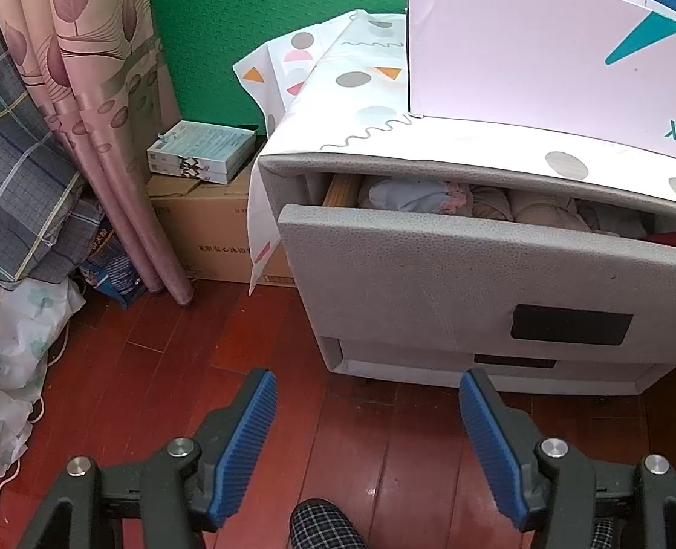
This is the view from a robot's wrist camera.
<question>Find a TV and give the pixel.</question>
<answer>I don't see a TV.</answer>
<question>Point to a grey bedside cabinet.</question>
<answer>(524, 291)</answer>
